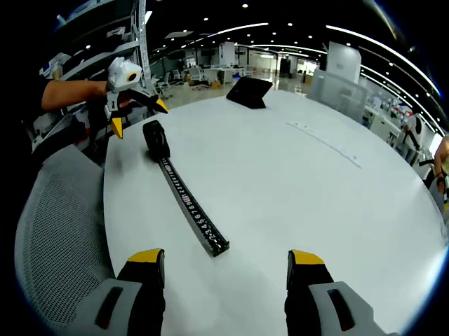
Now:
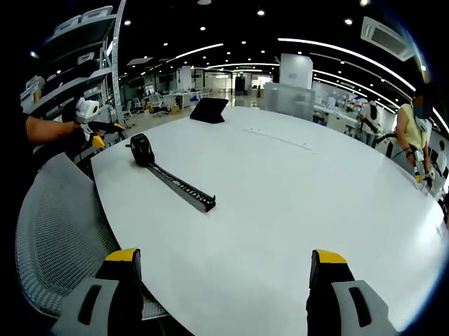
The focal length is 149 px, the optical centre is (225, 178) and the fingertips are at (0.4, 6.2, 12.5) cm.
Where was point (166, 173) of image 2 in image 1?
[178, 176]
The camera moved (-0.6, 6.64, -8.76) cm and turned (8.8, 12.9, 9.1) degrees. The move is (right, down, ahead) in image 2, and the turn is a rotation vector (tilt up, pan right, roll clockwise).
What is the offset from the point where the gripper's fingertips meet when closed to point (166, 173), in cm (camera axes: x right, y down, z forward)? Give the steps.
Match in image 1: (178, 176)
Lens distortion: small
Corrected for the turn = (178, 176) rotated by (-8.8, -12.9, -9.1) degrees = (139, 211)
Shift in y = 211 - 173 = 38 px
Pixels from centre = 211 - 178 = 33 px
Depth = (focal length * move down - pixels from centre * move ahead) / shift = (149 * 6.64 - 33 * (-8.76)) / 38 = (989.36 - (-289.08)) / 38 = 1278.44 / 38 = 33.6 cm
Right of the camera ~ -14.2 cm
Down from the camera ~ -1.3 cm
From the fingertips = (right, down, depth) - fingertips = (-14.2, -1.3, 33.6) - (0.4, 6.2, 12.5) = (-14.6, -7.5, 21.1) cm
Between the fingers? no
